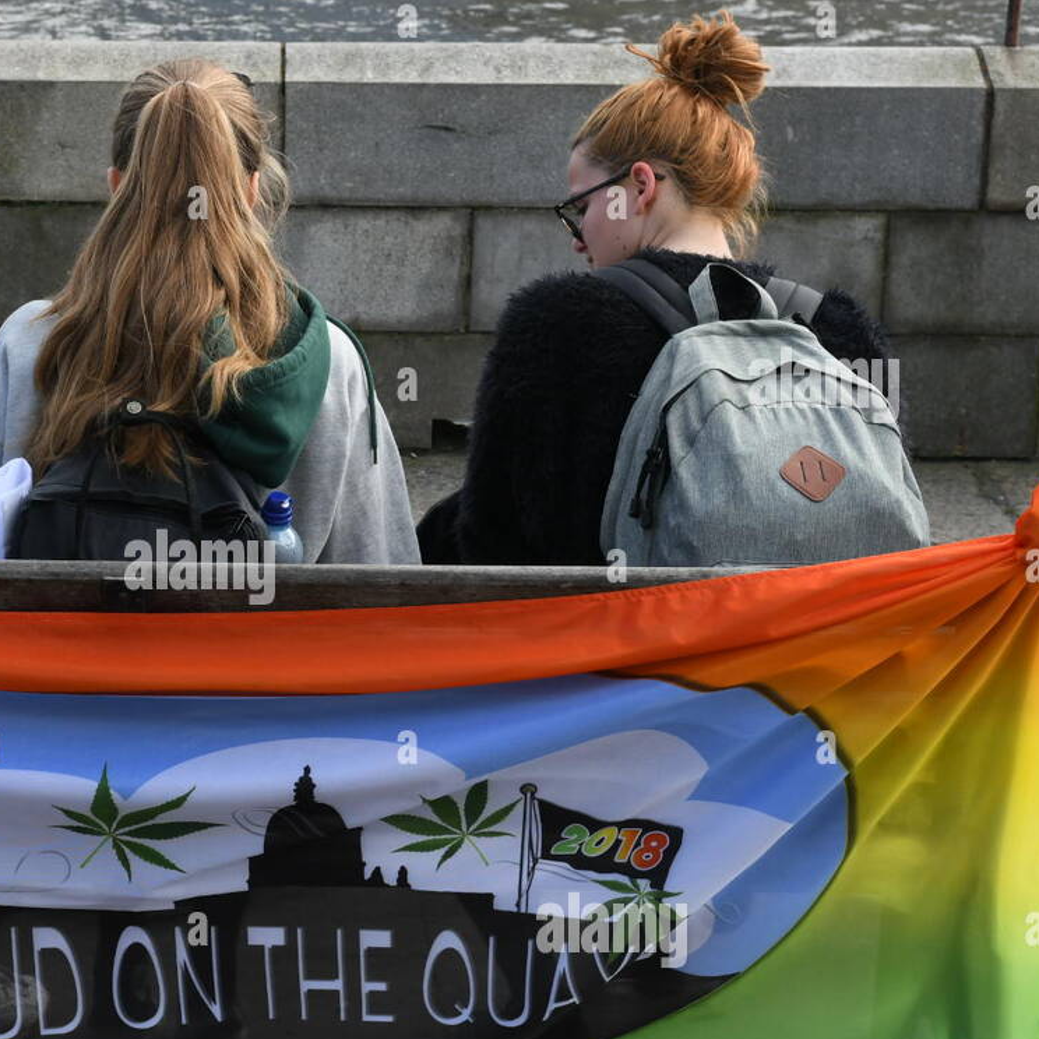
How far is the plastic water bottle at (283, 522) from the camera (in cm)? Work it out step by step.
Endpoints: (273, 490), (291, 564)
True span ≈ 11.9 cm
Apparent span = √((291 − 273)² + (564 − 490)²) = 76 px
Focal length ≈ 2150 px
Depth = focal length × true span ÷ apparent span = 2150 × 11.9 ÷ 76 = 336.6 cm
